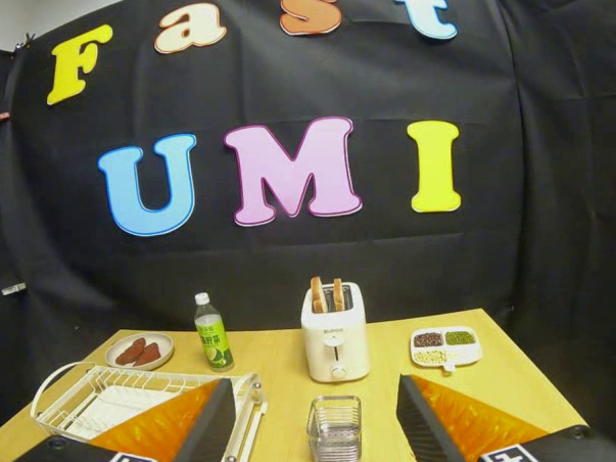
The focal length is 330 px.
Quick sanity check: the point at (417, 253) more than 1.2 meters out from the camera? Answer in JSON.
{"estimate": false}
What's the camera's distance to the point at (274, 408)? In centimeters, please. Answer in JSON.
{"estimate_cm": 54.8}
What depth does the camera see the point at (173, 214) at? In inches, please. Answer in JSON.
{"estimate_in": 35.8}
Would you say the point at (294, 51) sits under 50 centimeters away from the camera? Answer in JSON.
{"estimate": false}
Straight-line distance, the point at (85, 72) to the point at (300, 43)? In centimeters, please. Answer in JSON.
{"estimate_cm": 74.3}
